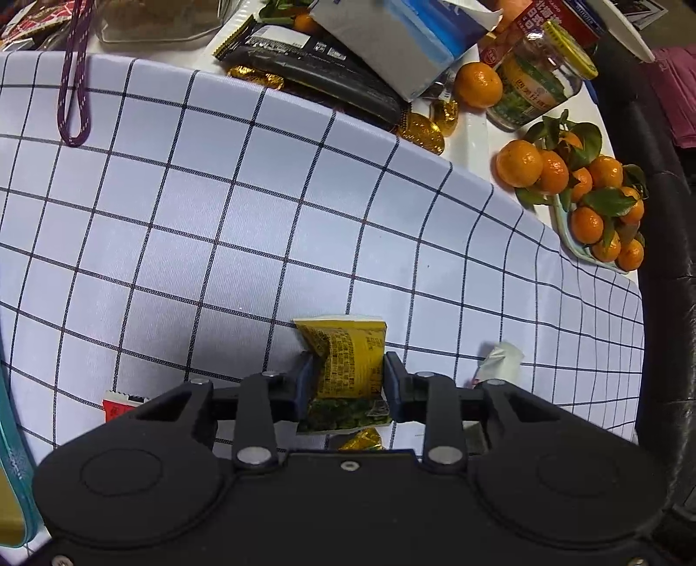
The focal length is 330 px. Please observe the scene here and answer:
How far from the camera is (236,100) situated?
0.479ft

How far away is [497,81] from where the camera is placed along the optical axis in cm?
20.9

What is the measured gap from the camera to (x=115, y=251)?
0.146 m

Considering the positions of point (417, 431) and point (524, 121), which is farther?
point (524, 121)

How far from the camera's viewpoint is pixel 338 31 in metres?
0.174

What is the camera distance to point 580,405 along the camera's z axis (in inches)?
9.92

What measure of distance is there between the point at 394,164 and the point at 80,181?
193mm

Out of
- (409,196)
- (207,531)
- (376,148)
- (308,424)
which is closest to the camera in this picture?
(207,531)

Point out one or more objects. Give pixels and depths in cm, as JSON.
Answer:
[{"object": "yellow packet", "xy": [350, 364], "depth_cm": 14.5}, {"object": "checked cloth", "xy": [226, 227], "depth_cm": 17.0}]

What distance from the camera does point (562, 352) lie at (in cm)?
25.1

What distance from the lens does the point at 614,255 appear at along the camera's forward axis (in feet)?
0.895

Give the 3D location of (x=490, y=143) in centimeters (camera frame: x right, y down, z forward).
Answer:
(12.9, -13.1, 26.2)

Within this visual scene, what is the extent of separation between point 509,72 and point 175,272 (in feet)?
1.007

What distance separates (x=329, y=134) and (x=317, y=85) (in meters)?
0.048

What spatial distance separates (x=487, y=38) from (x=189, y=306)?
0.400 m

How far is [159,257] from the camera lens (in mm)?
155

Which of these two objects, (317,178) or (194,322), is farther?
(317,178)

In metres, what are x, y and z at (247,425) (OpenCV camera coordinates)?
(-0.025, 0.034, 0.071)
